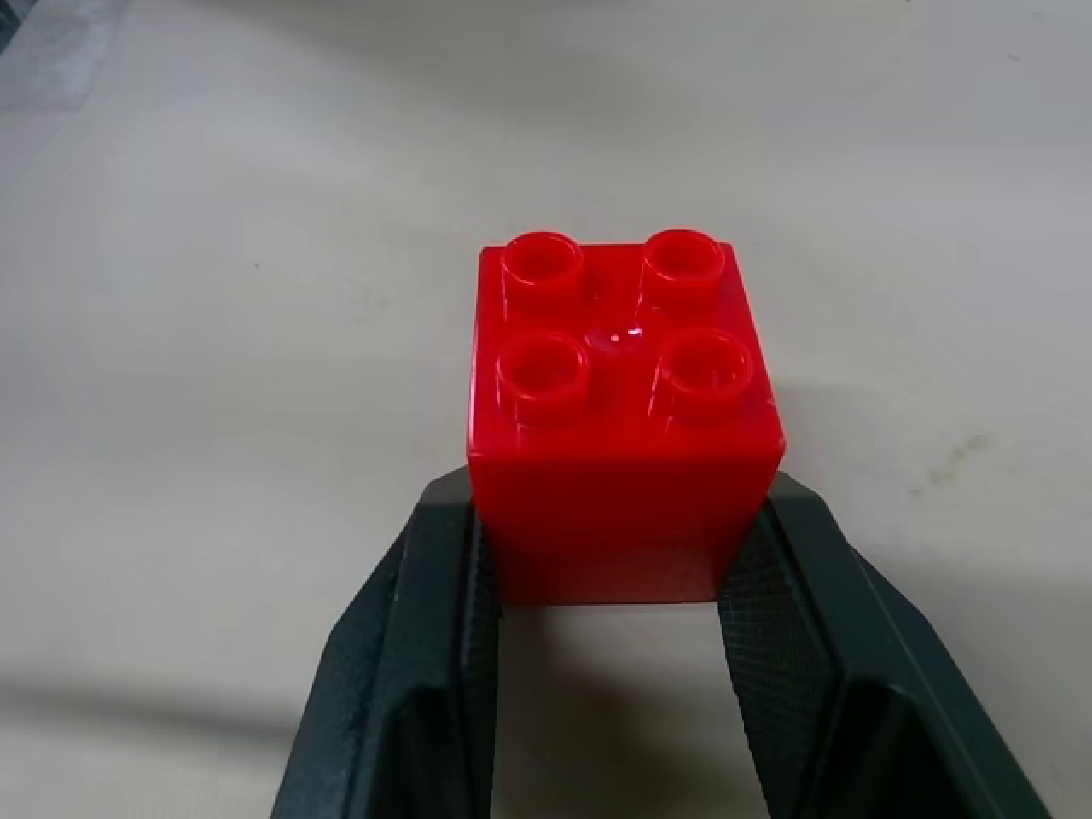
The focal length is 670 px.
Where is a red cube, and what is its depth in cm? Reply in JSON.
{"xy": [627, 439], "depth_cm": 6.7}
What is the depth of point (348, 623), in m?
0.066
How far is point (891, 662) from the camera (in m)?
0.060
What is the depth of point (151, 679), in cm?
9.3
